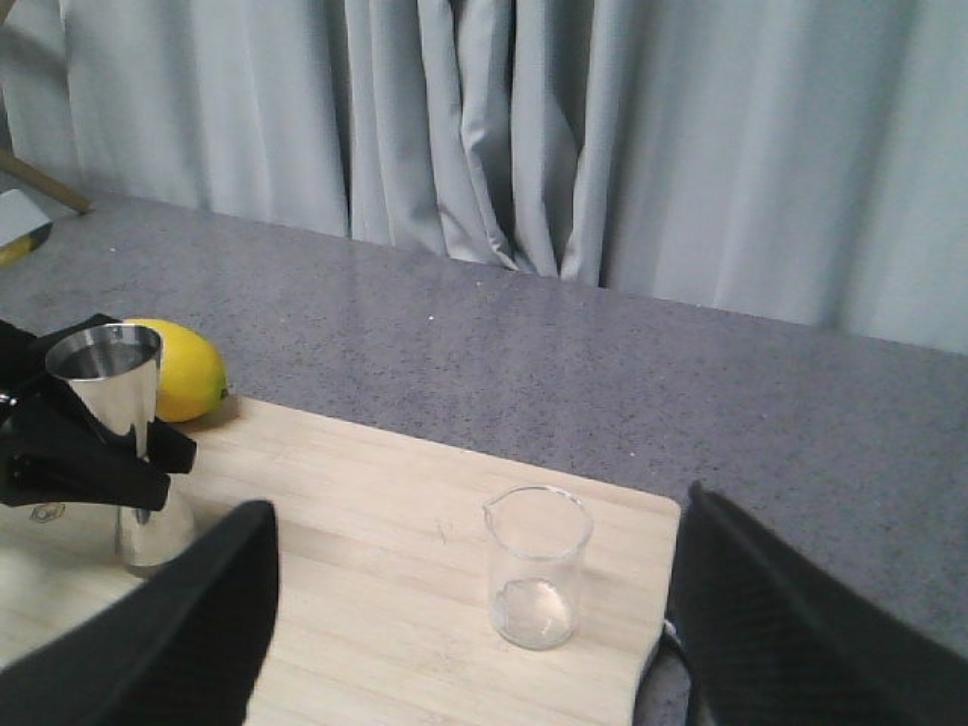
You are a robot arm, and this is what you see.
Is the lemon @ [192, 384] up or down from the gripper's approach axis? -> For pointing at the lemon @ [192, 384], the required vertical shift in the gripper frame is down.
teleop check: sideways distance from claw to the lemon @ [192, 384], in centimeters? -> About 18 cm to the left, I think.
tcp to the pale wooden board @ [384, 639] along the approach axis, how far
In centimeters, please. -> About 18 cm.
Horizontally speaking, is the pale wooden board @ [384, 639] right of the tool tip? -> no
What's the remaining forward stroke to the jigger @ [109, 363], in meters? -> 0.22 m from the fingertips.
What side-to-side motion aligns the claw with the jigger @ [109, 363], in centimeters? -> Roughly 17 cm to the left.
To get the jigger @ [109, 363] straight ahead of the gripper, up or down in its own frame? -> In the gripper's own frame, pointing straight at the jigger @ [109, 363] requires the gripper to move down.
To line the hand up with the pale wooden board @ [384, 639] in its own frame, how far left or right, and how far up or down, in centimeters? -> Shift 5 cm to the left and 18 cm down.
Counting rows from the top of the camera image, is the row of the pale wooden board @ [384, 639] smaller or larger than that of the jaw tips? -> The row number is larger for the pale wooden board @ [384, 639].
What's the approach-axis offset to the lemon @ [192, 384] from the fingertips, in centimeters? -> Roughly 32 cm.
